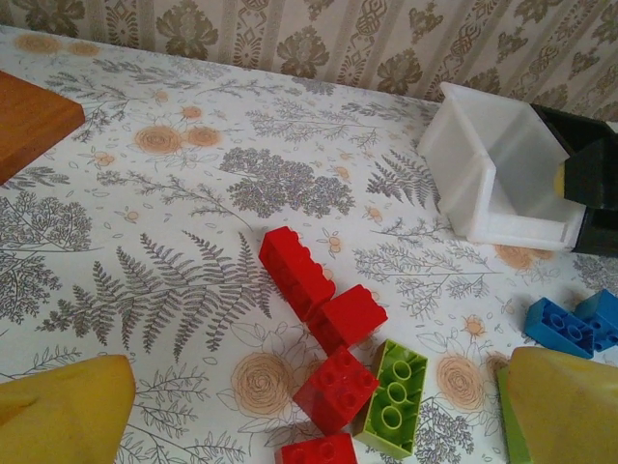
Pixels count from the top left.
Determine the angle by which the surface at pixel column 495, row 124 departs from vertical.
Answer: 6 deg.
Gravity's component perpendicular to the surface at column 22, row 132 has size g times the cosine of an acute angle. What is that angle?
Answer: 2 deg.
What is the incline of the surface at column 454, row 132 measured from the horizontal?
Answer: 85 deg.
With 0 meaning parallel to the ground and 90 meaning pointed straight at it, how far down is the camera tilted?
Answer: 48 deg.
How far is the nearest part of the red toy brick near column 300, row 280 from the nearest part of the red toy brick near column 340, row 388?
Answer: 35 millimetres.
